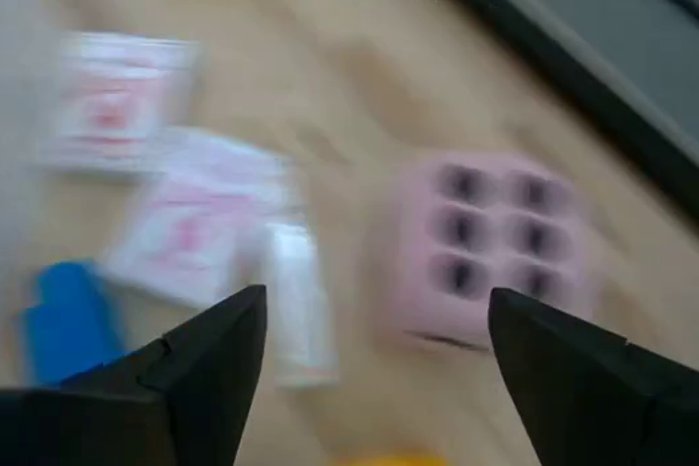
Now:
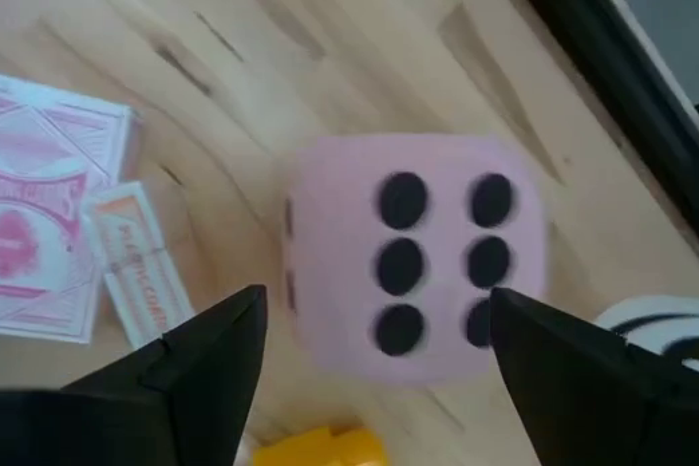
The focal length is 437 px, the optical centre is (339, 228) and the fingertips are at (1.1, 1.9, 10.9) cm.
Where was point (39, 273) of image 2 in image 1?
[206, 254]
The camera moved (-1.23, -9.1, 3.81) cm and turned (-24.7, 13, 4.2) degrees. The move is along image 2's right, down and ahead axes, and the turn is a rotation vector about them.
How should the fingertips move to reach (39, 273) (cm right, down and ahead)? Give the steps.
Same point in image 1: (206, 254)
Lens distortion: small
With the camera's turn undone = (206, 254) rotated by (24.7, -13, -4.2) degrees = (67, 65)
Parallax in y = 65 - 273 = -208 px
Pixels from centre = 65 - 228 = -163 px
Depth = (focal length * move down - pixels from centre * move ahead) / parallax = (437 * (-9.1) - (-163) * 3.81) / (-208) = (-3976.7 - (-621.03)) / (-208) = -3355.67 / (-208) = 16.1 cm
Right of the camera ~ -11.2 cm
Down from the camera ~ 1.7 cm
From the fingertips = (right, down, depth) - fingertips = (-11.2, 1.7, 16.1) - (1.1, 1.9, 10.9) = (-12.3, -0.2, 5.2) cm
Between the fingers? no
